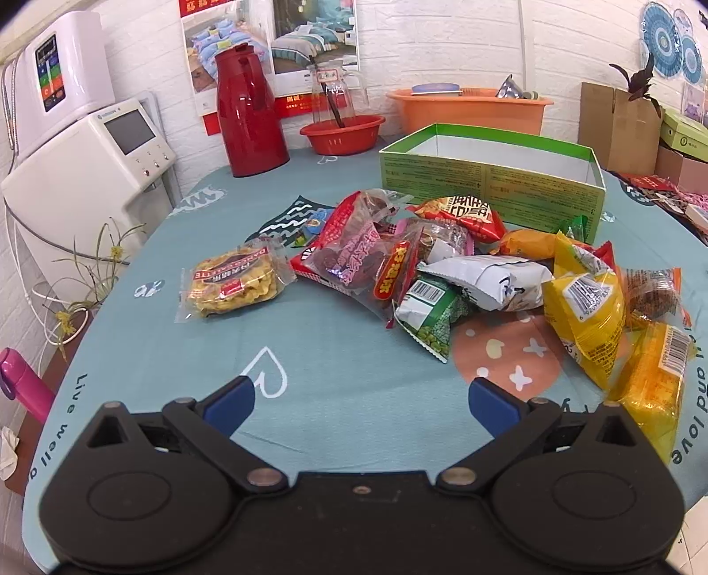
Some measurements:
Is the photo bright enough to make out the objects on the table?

Yes, it is brightly and evenly lit.

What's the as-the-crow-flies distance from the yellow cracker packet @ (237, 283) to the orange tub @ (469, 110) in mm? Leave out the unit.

492

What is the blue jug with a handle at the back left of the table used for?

The jug there is red, not blue.

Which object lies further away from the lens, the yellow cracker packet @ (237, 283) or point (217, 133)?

point (217, 133)

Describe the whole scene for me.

A table with a patterned blue-green cloth holds a loose pile of packaged snacks in front of an open green box. Behind them are a red jug, a glass pitcher in a small basin, a larger basin and some cardboard boxes against a white brick wall. White appliances stand at the left, and a dark two-fingered gripper reaches in from the bottom.

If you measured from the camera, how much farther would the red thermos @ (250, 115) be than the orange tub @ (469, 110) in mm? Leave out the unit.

76

